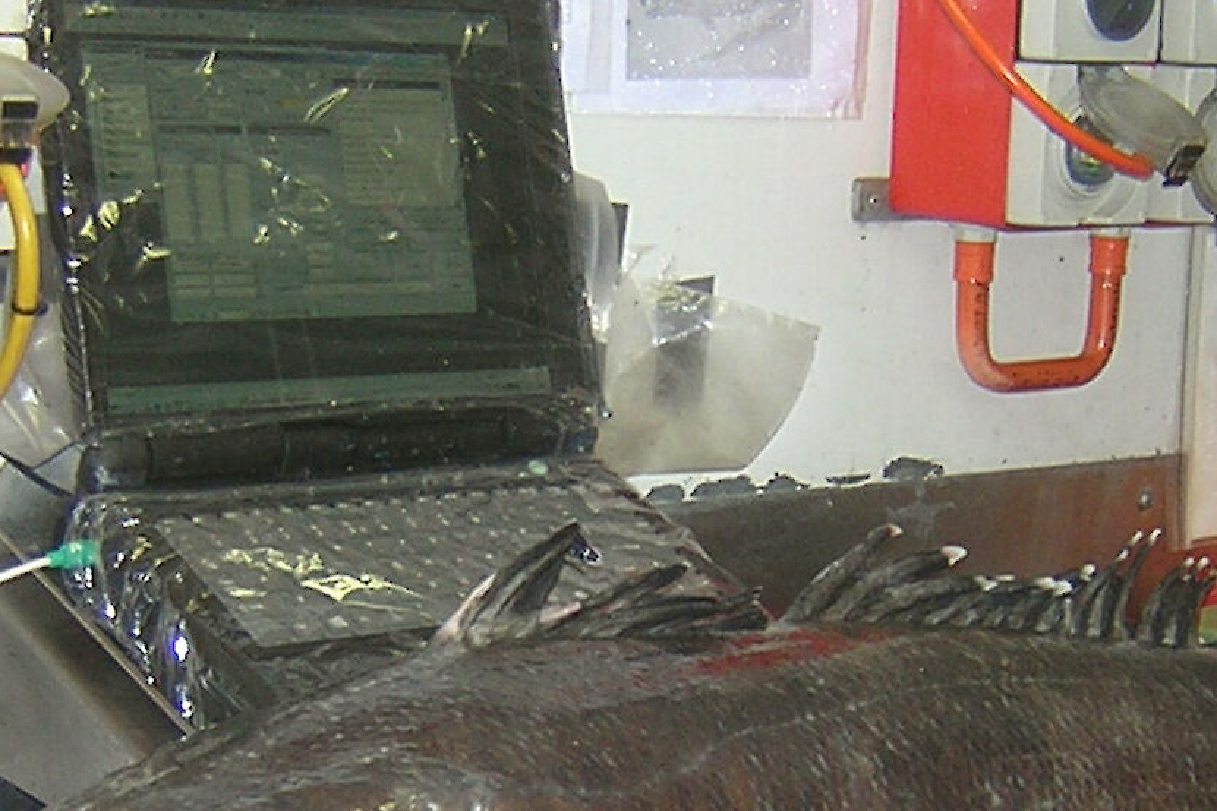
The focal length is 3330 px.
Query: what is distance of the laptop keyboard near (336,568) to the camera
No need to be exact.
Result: about 1.6 m
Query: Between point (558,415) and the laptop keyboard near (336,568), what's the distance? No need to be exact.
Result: about 0.2 m
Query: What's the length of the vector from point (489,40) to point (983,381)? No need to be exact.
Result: about 0.5 m
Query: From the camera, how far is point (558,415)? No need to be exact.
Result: about 1.8 m
